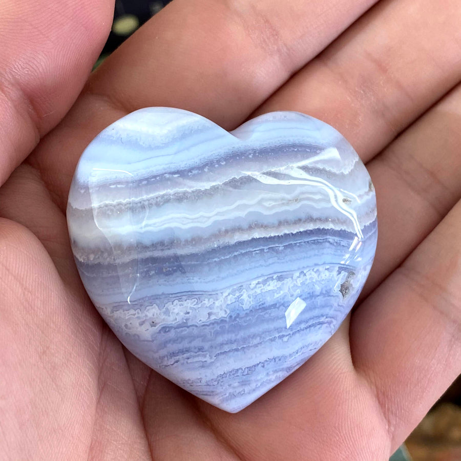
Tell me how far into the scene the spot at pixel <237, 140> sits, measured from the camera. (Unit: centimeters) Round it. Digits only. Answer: 12
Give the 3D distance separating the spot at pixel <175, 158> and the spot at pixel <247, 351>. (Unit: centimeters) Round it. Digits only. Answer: 3
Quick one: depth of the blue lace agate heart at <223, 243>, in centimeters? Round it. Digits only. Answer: 12
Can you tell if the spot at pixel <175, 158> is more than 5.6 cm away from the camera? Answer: Yes
